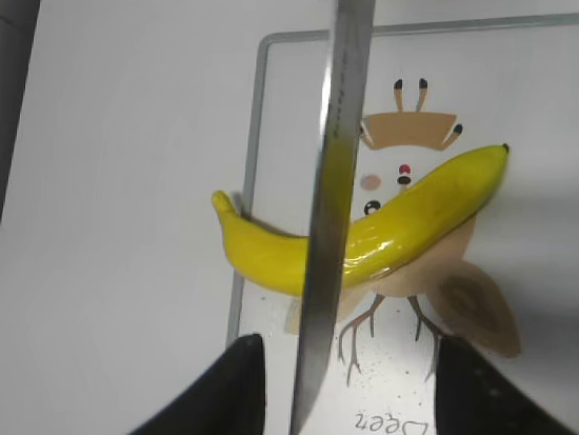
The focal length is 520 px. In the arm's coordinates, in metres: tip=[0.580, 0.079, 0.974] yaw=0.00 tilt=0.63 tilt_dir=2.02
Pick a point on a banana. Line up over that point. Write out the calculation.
Banana: at (390, 237)
Where the gripper would land: (442, 359)
Gap right in the picture ~ -0.022 m
Gap up in the picture ~ 0.064 m
Picture right, in the arm's axes = (cos(yaw), sin(yaw)) = (cos(0.00), sin(0.00)) = (1.000, 0.000)
Picture up, in the arm's axes = (-sin(yaw), cos(yaw)) = (0.000, 1.000)
Move = gap right * picture right + gap up * picture up = -0.022 * (1.000, 0.000) + 0.064 * (0.000, 1.000) = (-0.022, 0.064) m
New position = tip + move = (0.580, 0.079) + (-0.022, 0.064) = (0.558, 0.143) m
Length of the move = sqrt((-0.022)**2 + 0.064**2) = 0.068 m
Already lined up (within 0.02 m)? 0.068 >= 0.02, so no
